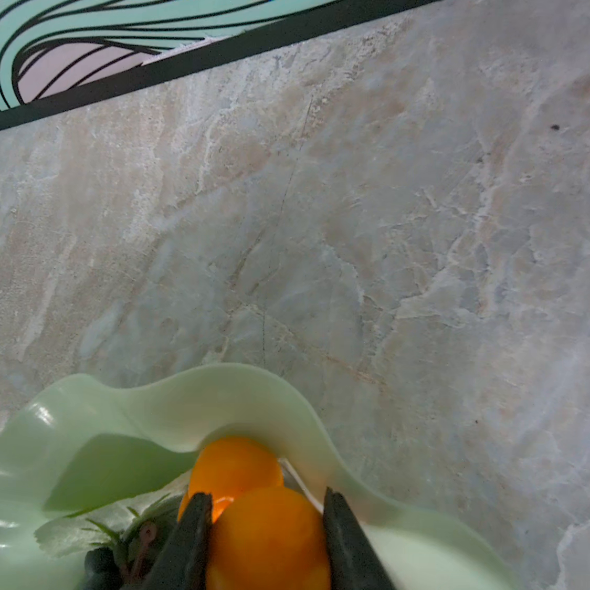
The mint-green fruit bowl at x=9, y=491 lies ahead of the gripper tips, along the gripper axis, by 36 mm.
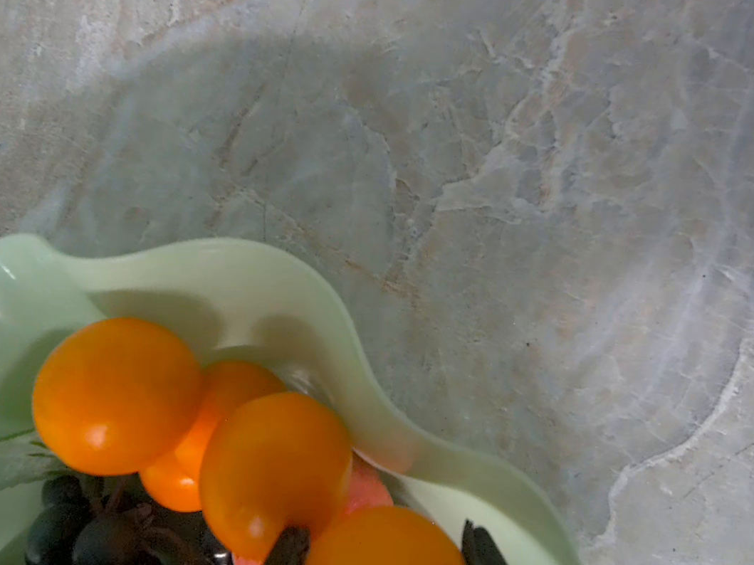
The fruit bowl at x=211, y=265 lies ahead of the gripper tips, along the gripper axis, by 34 mm.
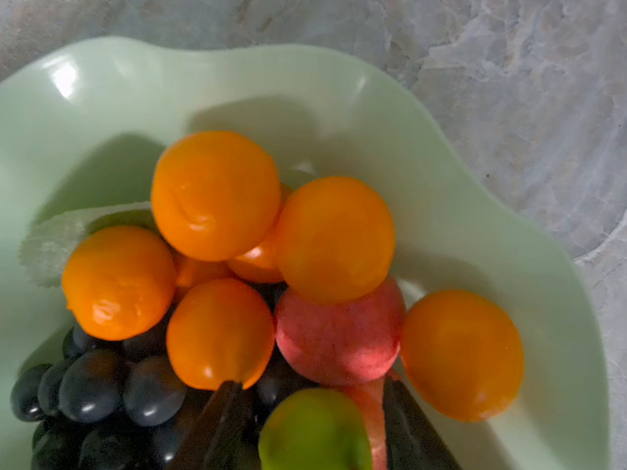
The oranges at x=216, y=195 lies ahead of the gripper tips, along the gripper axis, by 12 mm.
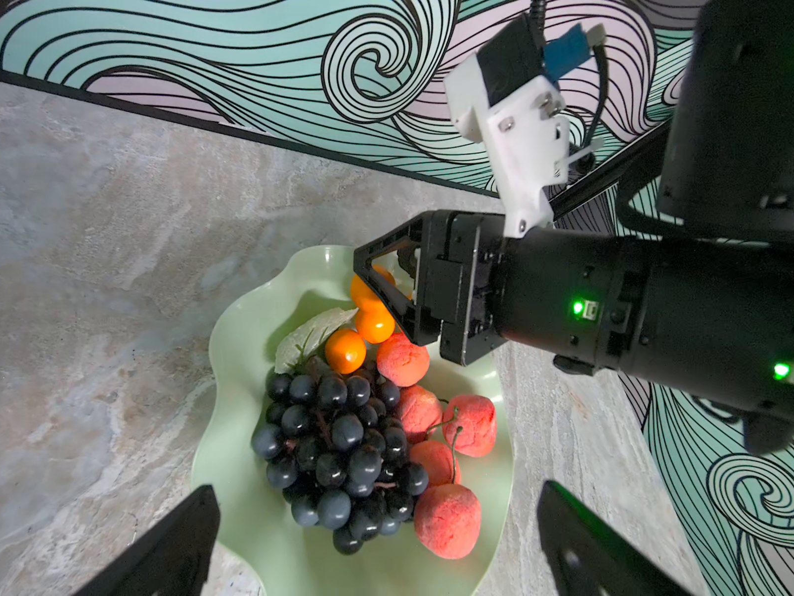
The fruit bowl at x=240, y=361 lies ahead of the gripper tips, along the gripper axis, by 93 mm.
